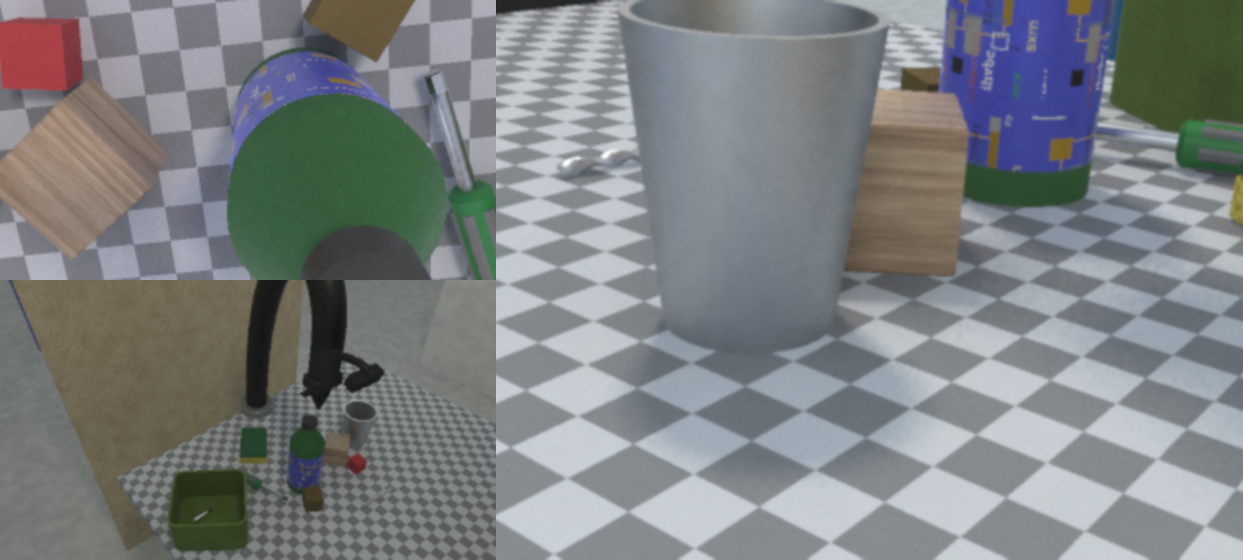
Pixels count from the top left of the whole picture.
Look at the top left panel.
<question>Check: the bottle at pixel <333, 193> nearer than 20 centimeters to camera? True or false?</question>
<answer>True.</answer>
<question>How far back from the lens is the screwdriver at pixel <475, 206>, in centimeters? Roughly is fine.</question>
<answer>Approx. 28 centimeters.</answer>
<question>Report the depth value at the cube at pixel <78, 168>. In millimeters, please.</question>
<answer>Approx. 248 millimeters.</answer>
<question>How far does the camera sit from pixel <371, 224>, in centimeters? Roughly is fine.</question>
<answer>Approx. 14 centimeters.</answer>
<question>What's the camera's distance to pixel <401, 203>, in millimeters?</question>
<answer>Approx. 150 millimeters.</answer>
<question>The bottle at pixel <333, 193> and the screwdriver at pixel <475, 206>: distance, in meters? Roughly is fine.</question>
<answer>Approx. 0.16 meters.</answer>
